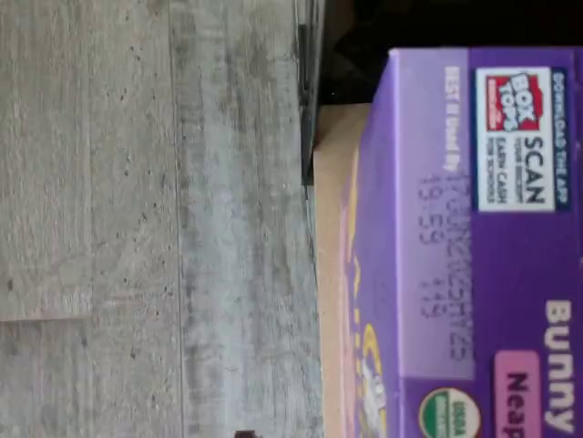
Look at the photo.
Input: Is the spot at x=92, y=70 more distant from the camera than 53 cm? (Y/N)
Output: N
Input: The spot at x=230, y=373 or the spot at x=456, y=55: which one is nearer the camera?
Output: the spot at x=456, y=55
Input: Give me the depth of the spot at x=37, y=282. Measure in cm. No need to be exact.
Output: 36 cm
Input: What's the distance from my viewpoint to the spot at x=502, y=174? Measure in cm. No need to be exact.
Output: 9 cm
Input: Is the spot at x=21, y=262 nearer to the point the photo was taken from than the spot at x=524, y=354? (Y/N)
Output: N
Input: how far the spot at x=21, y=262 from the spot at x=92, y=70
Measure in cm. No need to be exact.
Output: 14 cm
